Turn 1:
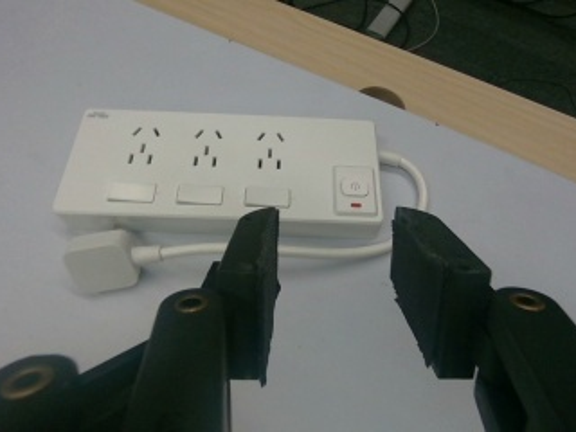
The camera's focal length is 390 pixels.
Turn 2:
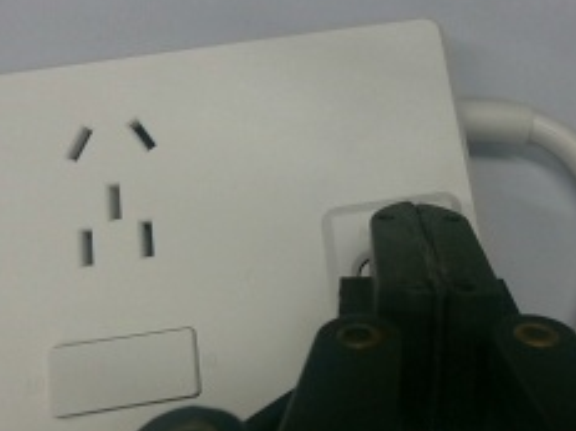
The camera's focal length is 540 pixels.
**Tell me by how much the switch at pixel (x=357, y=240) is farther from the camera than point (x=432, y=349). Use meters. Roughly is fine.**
It's 0.04 meters farther away.

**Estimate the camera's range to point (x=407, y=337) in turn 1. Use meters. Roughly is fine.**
Looks like 0.24 meters.

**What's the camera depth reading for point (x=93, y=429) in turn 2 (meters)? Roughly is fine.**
Somewhere near 0.11 meters.

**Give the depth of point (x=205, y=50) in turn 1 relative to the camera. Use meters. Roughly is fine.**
The camera is 0.35 meters from point (x=205, y=50) in turn 1.

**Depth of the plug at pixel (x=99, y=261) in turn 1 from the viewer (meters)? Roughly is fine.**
0.23 meters or so.

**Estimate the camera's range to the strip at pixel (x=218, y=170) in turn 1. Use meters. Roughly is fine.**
Roughly 0.27 meters from the viewpoint.

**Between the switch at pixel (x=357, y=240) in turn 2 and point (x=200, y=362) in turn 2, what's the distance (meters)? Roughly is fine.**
Straight line: 0.04 meters.

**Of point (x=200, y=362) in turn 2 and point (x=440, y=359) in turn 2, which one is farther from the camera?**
Point (x=200, y=362) in turn 2 is the more distant one.

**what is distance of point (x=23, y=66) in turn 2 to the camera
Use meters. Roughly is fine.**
Point (x=23, y=66) in turn 2 sits about 0.16 meters away.

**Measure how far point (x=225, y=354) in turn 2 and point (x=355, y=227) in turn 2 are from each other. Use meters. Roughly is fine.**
Roughly 0.04 meters.

